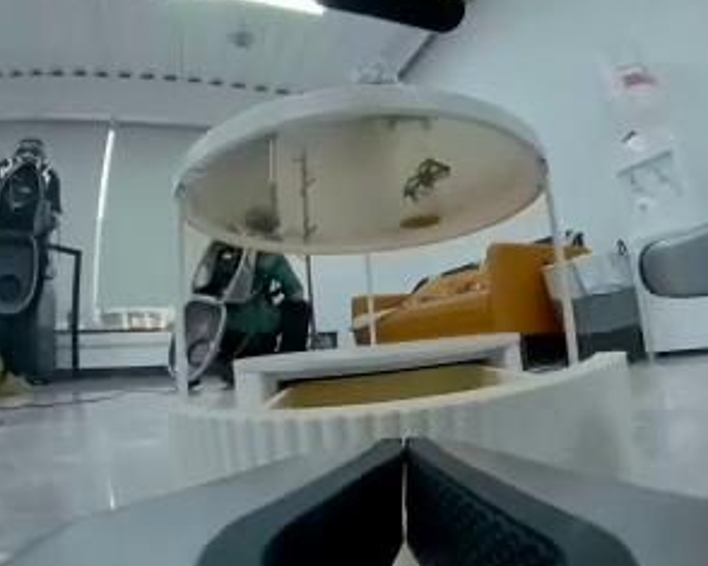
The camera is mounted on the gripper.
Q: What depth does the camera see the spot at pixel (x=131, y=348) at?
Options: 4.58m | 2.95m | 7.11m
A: 2.95m
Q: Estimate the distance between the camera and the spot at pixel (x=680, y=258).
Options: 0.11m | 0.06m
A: 0.11m
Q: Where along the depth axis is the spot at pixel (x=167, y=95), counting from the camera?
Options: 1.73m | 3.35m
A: 3.35m
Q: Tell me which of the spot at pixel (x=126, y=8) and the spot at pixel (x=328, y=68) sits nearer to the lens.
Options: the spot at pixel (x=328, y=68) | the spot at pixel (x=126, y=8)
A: the spot at pixel (x=126, y=8)
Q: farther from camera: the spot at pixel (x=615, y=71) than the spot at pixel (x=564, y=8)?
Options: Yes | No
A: No
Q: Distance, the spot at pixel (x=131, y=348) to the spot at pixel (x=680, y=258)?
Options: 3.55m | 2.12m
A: 3.55m
